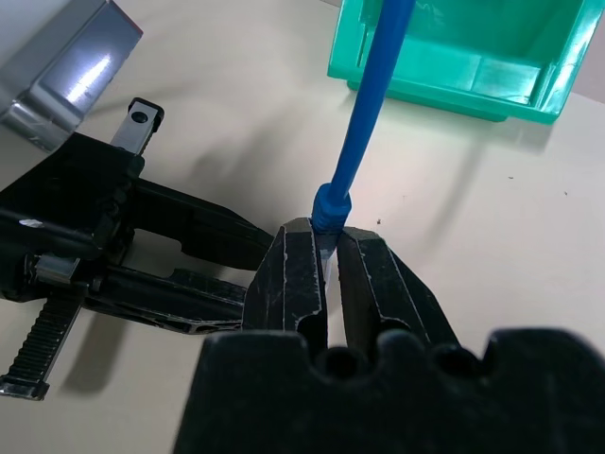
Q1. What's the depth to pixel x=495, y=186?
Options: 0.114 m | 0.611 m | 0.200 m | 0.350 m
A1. 0.200 m

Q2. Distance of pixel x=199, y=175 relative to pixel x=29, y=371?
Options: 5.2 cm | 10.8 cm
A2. 10.8 cm

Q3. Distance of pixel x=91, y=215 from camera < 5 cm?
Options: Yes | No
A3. No

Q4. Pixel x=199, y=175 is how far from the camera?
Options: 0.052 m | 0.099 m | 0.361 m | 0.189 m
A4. 0.189 m

